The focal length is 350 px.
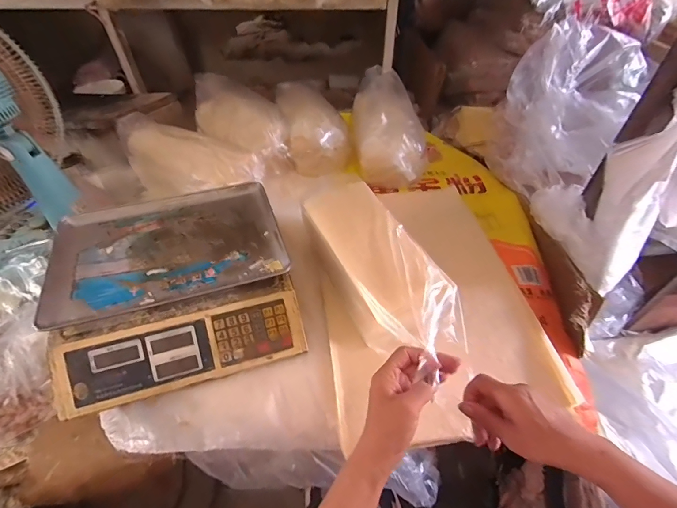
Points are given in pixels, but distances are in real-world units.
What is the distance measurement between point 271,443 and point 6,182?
701mm

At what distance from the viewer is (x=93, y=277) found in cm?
50.1

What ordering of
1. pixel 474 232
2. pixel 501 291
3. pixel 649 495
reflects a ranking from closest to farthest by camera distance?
pixel 649 495, pixel 501 291, pixel 474 232

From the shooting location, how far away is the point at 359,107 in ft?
3.042

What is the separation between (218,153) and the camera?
2.217 ft

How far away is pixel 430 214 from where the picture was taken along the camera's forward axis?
0.687 meters

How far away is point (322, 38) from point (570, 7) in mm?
859

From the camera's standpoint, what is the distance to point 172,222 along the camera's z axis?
0.587 meters

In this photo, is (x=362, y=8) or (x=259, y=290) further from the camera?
(x=362, y=8)

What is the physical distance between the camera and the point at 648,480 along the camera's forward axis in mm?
320

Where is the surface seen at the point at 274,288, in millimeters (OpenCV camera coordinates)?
(-99, 52, 529)

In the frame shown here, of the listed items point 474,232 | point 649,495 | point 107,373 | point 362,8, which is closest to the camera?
point 649,495

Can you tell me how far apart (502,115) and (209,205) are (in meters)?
0.836

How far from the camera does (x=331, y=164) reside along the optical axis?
828mm

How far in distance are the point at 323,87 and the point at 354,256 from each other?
3.832ft

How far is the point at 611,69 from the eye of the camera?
86.4cm

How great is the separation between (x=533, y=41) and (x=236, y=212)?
0.947 meters

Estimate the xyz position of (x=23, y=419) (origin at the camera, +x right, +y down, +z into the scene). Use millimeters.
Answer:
(-484, 254, 525)

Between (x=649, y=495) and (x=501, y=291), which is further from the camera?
(x=501, y=291)

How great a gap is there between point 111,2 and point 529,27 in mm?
1073

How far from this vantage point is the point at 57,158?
790 mm

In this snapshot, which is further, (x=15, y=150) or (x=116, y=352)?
(x=15, y=150)

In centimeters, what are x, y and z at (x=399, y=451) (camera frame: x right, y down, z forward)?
(5.8, 19.0, 33.5)
